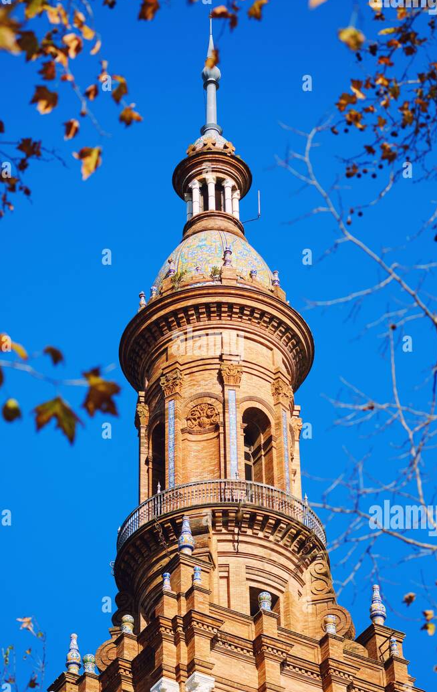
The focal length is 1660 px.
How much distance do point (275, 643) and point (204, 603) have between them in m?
2.21

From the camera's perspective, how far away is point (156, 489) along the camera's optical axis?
5273cm

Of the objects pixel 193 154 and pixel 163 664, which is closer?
pixel 163 664

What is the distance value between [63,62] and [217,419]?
3496 centimetres

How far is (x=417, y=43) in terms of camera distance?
64.4 ft

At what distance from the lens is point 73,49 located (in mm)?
17173

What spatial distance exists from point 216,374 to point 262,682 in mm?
12050

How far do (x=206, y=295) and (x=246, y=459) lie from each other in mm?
5607

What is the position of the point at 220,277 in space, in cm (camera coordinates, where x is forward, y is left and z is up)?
(5536, -8, 227)

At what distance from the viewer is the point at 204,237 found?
58325mm

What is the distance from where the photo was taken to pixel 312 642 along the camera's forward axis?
1841 inches

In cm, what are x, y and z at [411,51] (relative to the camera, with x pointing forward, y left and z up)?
(1975, -228, 349)

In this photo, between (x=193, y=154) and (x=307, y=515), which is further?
(x=193, y=154)

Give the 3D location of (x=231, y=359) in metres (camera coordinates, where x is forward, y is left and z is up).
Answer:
(53.25, -0.42, -0.43)

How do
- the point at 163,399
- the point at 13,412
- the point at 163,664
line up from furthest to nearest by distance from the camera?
the point at 163,399, the point at 163,664, the point at 13,412

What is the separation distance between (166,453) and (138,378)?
421 cm

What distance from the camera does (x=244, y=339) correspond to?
5414 cm

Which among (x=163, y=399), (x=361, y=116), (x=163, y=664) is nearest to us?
(x=361, y=116)

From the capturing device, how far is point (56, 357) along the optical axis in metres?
13.8

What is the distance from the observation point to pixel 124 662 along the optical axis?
1773 inches

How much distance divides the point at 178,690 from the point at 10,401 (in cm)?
3009

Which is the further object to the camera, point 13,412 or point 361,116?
point 361,116

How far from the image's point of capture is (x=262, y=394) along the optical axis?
53.2m
